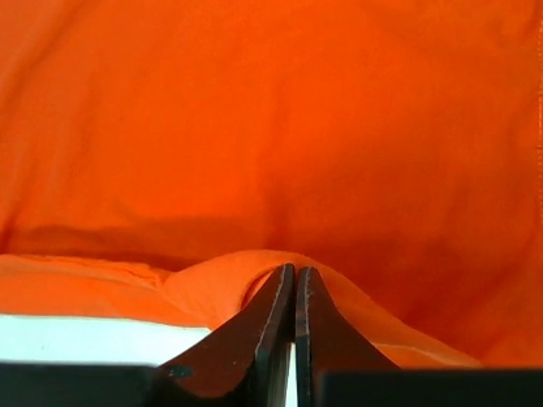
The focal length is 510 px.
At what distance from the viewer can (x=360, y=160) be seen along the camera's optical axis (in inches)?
12.38

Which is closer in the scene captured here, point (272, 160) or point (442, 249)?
point (442, 249)

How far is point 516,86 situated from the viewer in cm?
26.7

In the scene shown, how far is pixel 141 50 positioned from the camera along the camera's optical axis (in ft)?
1.289

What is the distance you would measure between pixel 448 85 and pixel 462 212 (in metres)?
0.073

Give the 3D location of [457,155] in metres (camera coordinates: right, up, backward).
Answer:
(0.107, 0.028, -0.285)

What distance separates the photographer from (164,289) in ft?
1.144

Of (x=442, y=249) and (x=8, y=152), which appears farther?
(x=8, y=152)

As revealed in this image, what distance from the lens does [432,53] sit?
0.289 m

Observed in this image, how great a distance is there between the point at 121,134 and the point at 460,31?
0.258 m

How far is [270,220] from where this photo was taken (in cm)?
34.7

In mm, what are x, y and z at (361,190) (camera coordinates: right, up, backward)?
(56, 8, -315)

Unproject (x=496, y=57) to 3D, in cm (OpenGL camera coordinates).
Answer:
(12.3, 8.0, -27.1)

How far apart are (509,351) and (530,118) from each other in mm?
131

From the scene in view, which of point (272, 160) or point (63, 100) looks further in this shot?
point (63, 100)

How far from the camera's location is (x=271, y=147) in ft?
1.128

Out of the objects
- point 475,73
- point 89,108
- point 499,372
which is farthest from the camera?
point 89,108

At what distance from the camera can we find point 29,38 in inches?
17.66

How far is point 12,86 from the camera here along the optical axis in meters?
0.463

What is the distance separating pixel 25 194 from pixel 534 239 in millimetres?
411

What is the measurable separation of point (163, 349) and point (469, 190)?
0.261 m

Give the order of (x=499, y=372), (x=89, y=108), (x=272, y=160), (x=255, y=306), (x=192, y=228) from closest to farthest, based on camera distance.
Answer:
(x=499, y=372) → (x=255, y=306) → (x=272, y=160) → (x=192, y=228) → (x=89, y=108)

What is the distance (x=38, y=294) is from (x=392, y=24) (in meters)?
0.357
